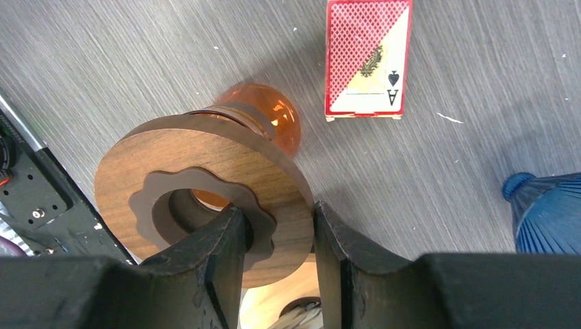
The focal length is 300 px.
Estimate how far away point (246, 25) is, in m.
0.259
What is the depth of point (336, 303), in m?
0.081
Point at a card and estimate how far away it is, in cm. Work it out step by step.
Location: (368, 23)
Endpoints: (327, 58), (406, 59)
Size in the image = √((406 - 327)² + (59 - 58)²) = 79 px
Physical size ≈ 6.4 cm
Distance = focal length × physical size / size in the image = 300 × 6.4 / 79 = 24.3 cm
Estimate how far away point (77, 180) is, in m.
0.324
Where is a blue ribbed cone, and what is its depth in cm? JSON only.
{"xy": [533, 226], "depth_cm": 25.2}
